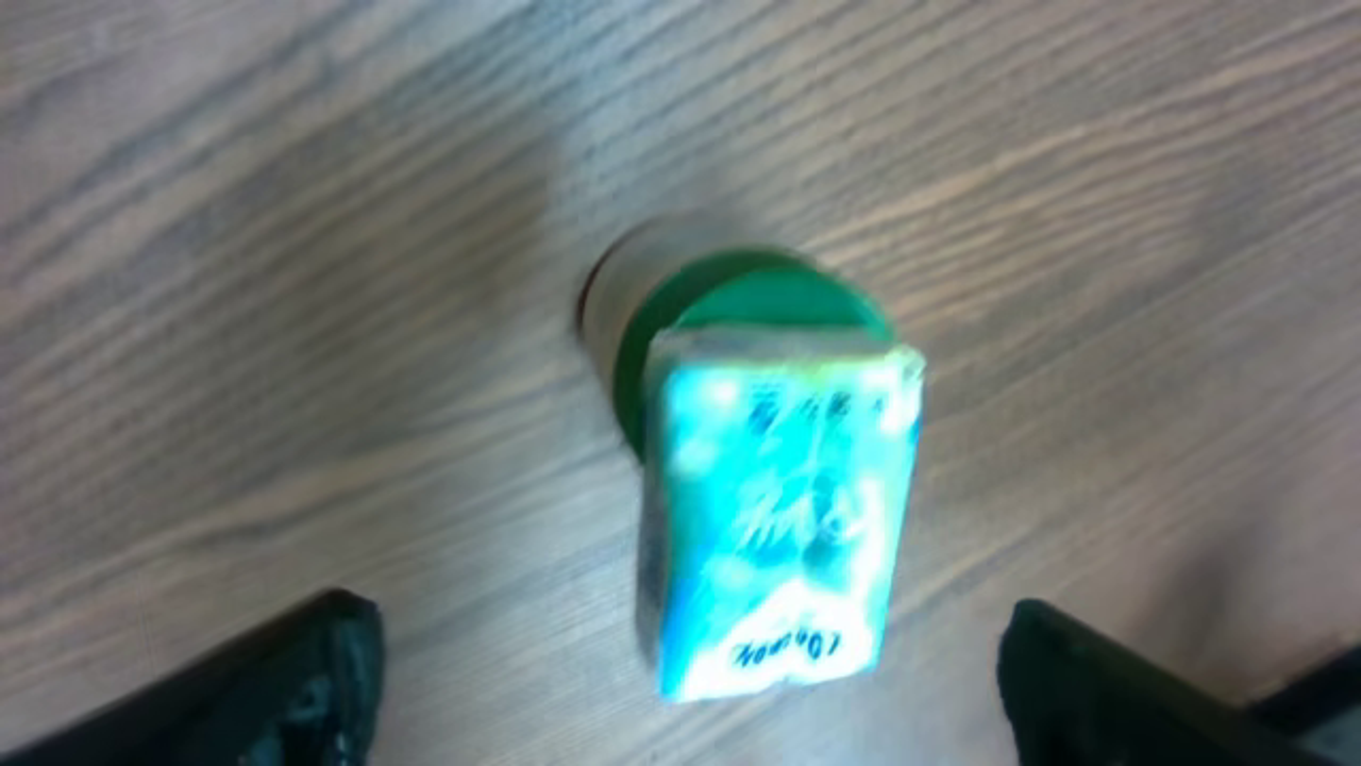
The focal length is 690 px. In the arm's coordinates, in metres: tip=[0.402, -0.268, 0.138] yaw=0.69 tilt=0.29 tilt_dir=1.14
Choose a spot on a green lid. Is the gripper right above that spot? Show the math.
Green lid: pixel (749, 286)
Where the gripper would land: (567, 348)
Offset right in the image ≈ 0.030 m
Offset up in the image ≈ 0.036 m
Image right, in the arm's axes = (cos(yaw), sin(yaw)) = (cos(0.69), sin(0.69)) = (0.771, 0.637)
Image up, in the arm's axes = (-sin(yaw), cos(yaw)) = (-0.637, 0.771)
Move = offset right · image right + offset up · image up = 0.030 · (0.771, 0.637) + 0.036 · (-0.637, 0.771) = (0.000, 0.047) m
New position = tip + move = (0.402, -0.268) + (0.000, 0.047) = (0.402, -0.221) m
Length of the move = √(0.000² + 0.047²) = 0.047 m
Lined up (within 0.02 m)? 0.047 ≥ 0.02, so no
